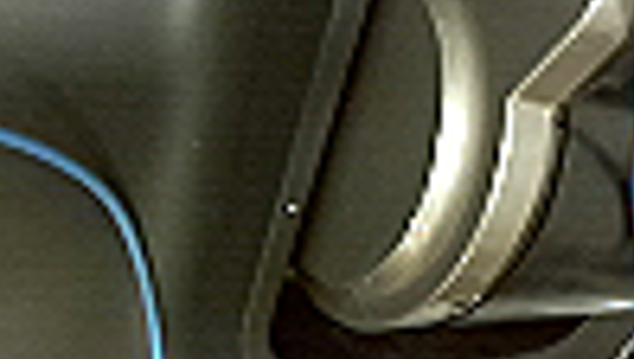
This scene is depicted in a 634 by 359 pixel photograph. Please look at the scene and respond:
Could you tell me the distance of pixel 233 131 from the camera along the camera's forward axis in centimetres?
18.8

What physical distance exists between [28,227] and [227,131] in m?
0.067

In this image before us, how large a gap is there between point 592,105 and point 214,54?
11.2cm

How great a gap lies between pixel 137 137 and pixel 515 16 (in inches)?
4.65

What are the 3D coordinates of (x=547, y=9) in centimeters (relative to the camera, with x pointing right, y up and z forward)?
(5.1, 3.8, 12.8)

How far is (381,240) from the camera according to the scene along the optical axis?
15.8 centimetres

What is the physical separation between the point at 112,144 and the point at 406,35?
0.097 metres

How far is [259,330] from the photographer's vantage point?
0.198 meters

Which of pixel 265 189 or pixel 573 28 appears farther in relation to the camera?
pixel 265 189

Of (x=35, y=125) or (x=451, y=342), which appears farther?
(x=451, y=342)

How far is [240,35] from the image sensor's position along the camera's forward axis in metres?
0.183

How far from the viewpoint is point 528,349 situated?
0.927 ft

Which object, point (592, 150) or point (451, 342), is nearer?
point (592, 150)

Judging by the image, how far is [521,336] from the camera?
11.45 inches

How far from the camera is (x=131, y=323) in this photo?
0.201 metres

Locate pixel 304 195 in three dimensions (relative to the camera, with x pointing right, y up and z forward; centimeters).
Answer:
(-0.4, -0.5, 18.2)

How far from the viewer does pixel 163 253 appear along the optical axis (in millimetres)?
198

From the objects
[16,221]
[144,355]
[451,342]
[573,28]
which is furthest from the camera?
[451,342]

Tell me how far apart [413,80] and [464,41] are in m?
0.016

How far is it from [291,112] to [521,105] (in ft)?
0.226

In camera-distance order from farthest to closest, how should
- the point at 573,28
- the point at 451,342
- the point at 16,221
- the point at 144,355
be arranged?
1. the point at 451,342
2. the point at 144,355
3. the point at 16,221
4. the point at 573,28

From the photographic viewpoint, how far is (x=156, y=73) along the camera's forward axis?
184mm

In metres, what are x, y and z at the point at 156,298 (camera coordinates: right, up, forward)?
(-0.056, -0.042, 0.200)
